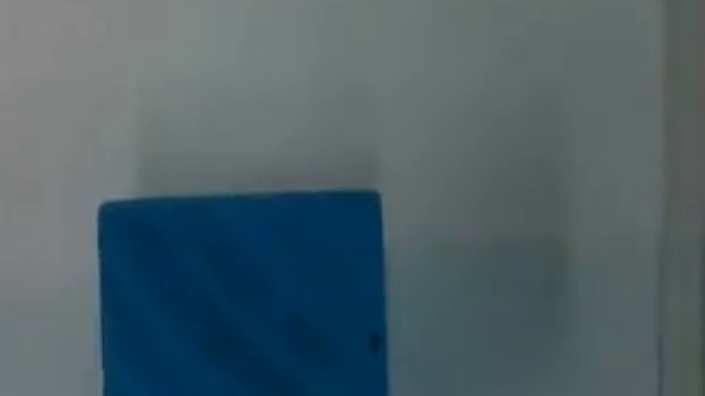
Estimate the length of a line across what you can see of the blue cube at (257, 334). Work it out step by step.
Actual size ~ 4.7 cm
Edges: (103, 341), (385, 330)
Size in the image = sqrt((385 - 103)**2 + (341 - 330)**2) = 282 px
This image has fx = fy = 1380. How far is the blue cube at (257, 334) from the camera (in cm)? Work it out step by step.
Distance = focal length * actual size / size in the image = 1380 * 4.7 / 282 = 23.0 cm
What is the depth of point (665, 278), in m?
0.29
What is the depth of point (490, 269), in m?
0.29
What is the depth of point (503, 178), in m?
0.29
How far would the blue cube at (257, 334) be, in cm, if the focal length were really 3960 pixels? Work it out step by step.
Distance = focal length * actual size / size in the image = 3960 * 4.7 / 282 = 66.0 cm
